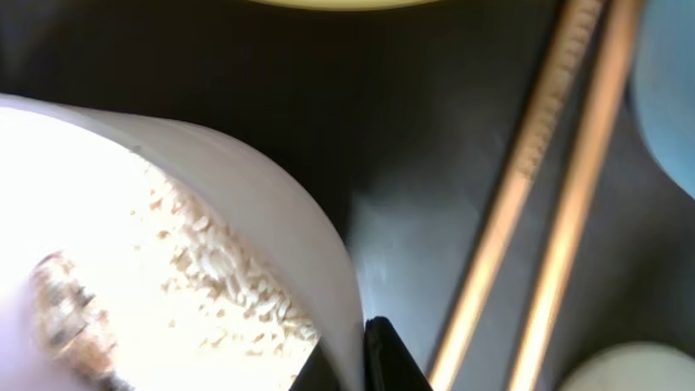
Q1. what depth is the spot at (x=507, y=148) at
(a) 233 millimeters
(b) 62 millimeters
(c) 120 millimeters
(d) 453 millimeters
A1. c

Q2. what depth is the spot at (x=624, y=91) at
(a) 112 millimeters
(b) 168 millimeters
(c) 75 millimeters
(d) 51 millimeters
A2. a

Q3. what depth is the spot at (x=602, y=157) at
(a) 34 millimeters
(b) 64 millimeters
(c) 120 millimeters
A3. c

